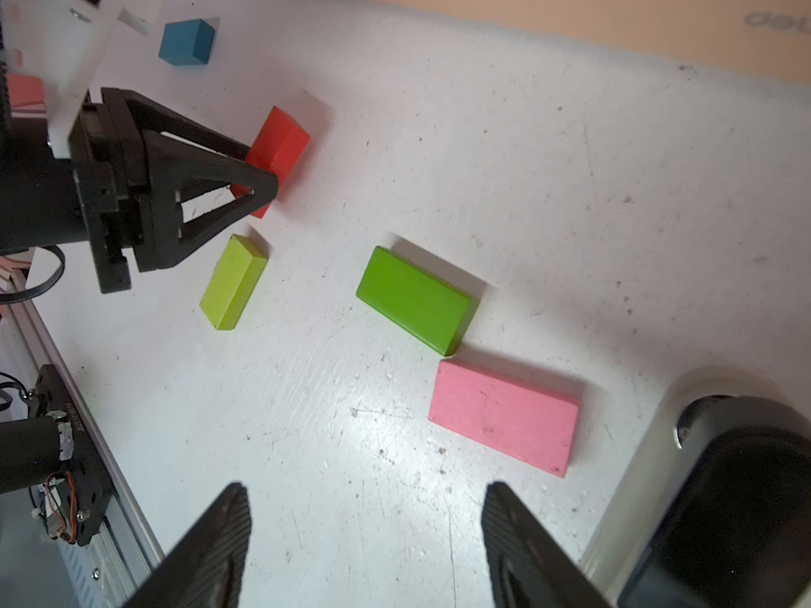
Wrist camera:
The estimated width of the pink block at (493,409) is 1.1 inches.
